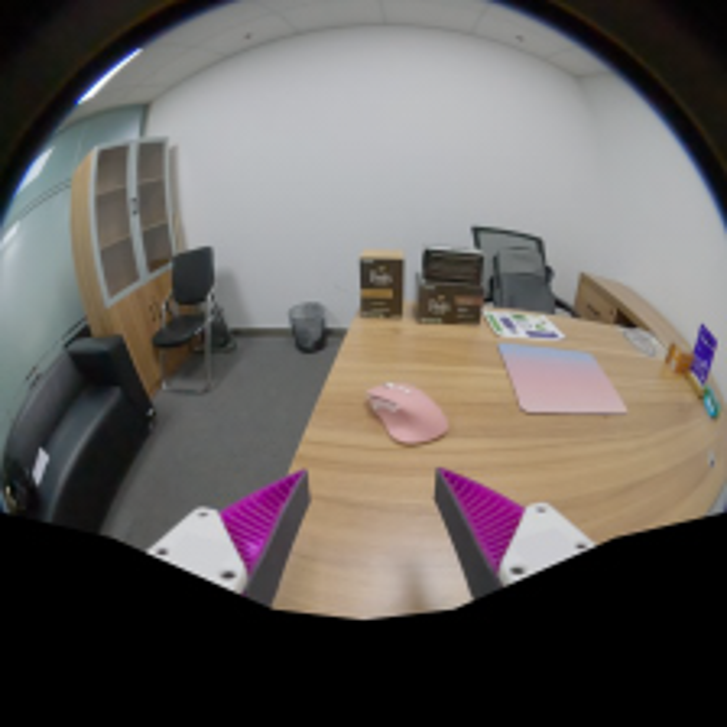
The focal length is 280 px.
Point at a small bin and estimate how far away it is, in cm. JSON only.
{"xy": [309, 326], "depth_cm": 180.2}
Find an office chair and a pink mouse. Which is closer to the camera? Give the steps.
Office chair: pixel (511, 261), depth ≈ 117.6 cm
Pink mouse: pixel (407, 413), depth ≈ 37.9 cm
Comparison: 37.9 < 117.6
Closer to the camera: pink mouse
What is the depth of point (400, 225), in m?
1.602
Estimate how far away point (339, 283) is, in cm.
186.2
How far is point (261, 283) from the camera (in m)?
1.920
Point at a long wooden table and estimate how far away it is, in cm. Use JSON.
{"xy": [488, 439], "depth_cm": 34.6}
